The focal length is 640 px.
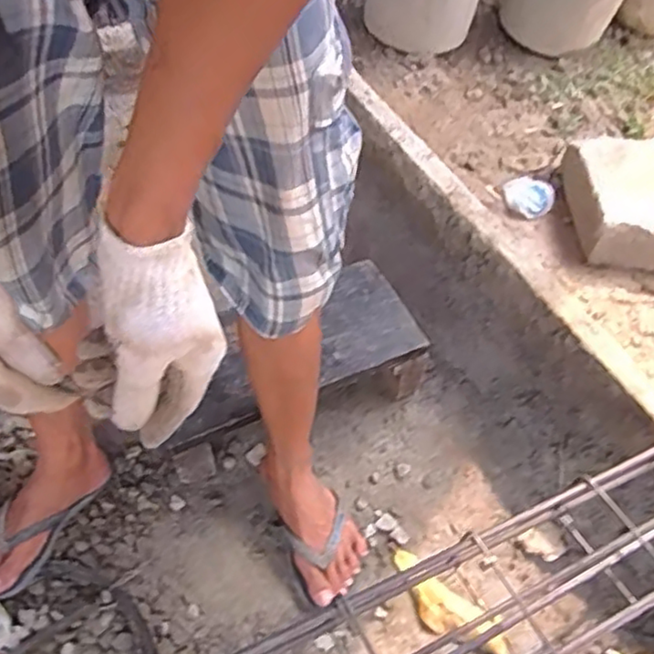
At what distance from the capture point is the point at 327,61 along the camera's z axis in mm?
581

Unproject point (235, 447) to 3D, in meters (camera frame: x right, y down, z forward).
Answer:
(-0.150, 0.199, 1.036)

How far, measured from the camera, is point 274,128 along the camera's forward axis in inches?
22.48

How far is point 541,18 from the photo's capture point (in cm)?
164.3

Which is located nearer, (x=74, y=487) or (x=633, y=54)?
(x=74, y=487)

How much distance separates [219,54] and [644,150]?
111.1 centimetres

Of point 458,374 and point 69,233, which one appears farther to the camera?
point 458,374

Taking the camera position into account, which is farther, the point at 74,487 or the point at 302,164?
the point at 74,487

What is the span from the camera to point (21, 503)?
88.2 centimetres

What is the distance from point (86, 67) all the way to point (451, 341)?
0.710m

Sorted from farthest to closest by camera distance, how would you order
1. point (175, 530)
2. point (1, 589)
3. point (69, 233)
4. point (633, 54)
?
point (633, 54)
point (175, 530)
point (1, 589)
point (69, 233)

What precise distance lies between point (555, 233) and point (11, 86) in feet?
3.174

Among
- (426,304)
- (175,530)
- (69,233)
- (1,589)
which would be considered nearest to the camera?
(69,233)

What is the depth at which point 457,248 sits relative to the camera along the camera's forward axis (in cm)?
110.0

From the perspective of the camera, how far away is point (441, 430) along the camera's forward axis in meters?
1.061

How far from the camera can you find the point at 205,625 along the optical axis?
2.805 feet

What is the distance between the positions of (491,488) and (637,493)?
205 mm

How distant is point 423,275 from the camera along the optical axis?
46.16 inches

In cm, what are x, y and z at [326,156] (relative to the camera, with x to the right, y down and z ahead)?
(-0.2, -15.5, 62.2)

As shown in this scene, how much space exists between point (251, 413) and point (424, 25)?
1.153 m

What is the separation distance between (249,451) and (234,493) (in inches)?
2.94

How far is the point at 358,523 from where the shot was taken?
3.188ft

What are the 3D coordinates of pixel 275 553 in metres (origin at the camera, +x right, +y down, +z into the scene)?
(-0.080, 0.347, 0.952)
